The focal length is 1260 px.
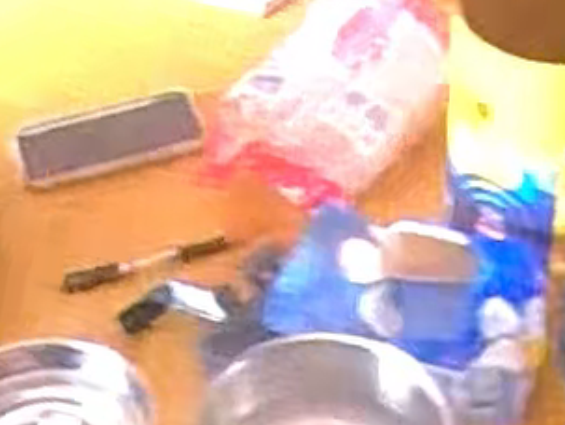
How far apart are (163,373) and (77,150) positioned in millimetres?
269

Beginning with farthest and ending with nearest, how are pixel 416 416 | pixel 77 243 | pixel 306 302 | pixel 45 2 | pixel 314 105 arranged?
1. pixel 45 2
2. pixel 77 243
3. pixel 314 105
4. pixel 306 302
5. pixel 416 416

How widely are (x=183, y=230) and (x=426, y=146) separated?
200mm

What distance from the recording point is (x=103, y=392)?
80.7 cm

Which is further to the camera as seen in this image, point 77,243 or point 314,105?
point 77,243

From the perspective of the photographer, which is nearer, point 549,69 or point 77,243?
point 549,69

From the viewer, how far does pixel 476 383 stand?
780 mm

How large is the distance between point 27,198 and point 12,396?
25.3 cm

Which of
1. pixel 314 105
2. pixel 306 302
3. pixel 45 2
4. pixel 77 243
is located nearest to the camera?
pixel 306 302

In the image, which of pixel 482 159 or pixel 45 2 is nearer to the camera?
pixel 482 159

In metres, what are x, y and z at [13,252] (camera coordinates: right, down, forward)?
(-0.223, 0.033, 1.045)

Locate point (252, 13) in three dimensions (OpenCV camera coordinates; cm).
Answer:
(-2.9, -19.2, 120.9)

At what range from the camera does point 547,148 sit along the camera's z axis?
2.686 ft

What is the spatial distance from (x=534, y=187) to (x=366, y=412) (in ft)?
0.660

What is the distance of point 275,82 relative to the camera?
0.959 meters

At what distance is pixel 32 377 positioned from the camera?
815 mm

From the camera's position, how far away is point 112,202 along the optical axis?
999 millimetres

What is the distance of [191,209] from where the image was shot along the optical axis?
97.5 centimetres

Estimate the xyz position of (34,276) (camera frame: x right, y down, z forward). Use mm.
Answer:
(-206, 53, 1044)

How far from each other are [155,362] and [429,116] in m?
0.314

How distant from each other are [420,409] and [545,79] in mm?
226

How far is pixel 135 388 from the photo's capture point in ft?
2.644

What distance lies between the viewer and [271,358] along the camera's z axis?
0.750m
